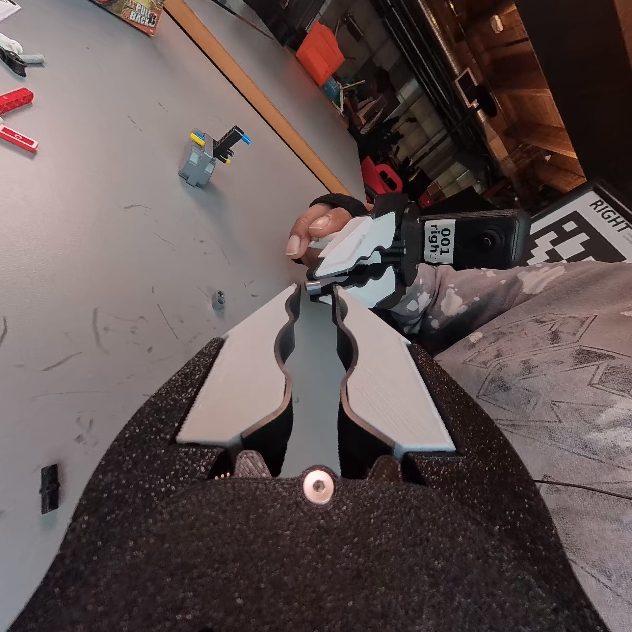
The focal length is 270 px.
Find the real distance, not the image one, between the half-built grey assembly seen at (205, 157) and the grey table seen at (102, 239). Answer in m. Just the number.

0.129

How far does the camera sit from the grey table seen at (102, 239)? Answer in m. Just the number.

0.173

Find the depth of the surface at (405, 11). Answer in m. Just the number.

4.108

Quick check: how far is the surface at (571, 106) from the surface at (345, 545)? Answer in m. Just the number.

4.884

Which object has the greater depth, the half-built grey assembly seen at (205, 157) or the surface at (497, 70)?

surface at (497, 70)

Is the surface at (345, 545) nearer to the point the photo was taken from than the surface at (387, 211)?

Yes.

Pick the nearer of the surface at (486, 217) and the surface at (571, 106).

surface at (486, 217)

